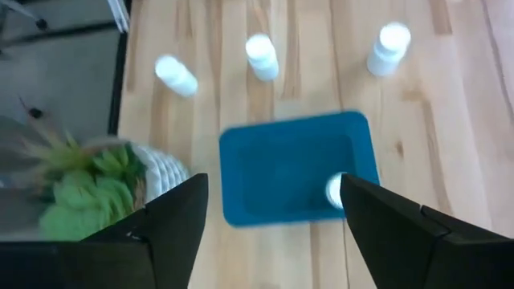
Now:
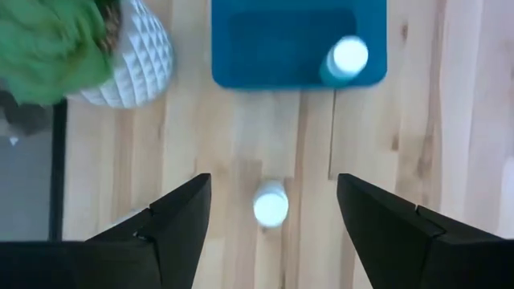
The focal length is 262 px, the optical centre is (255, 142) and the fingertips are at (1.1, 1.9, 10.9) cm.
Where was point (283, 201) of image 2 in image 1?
out of view
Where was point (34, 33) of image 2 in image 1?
[81, 212]
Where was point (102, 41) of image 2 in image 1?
[131, 207]
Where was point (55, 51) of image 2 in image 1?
[95, 223]
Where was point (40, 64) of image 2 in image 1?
[83, 235]
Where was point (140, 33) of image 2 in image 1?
[160, 178]
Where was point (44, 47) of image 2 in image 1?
[88, 222]
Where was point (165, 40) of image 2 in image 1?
[181, 171]
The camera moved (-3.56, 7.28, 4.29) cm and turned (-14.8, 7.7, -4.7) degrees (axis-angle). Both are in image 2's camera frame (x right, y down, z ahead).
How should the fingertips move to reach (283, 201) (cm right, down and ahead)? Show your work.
Same point in image 1: out of view, so can't triangulate
Depth ≈ 27.7 cm
Right of the camera = (x - centre x) · depth / focal length = (283 - 255) · 27.7 / 262 = 3.0 cm
Down from the camera = (y - centre y) · depth / focal length = (201 - 142) · 27.7 / 262 = 6.2 cm
From the fingertips = (right, down, depth) - fingertips = (3.0, 6.2, 27.7) - (1.1, 1.9, 10.9) = (1.9, 4.3, 16.8) cm
Would closing now pinch that exact spot? no
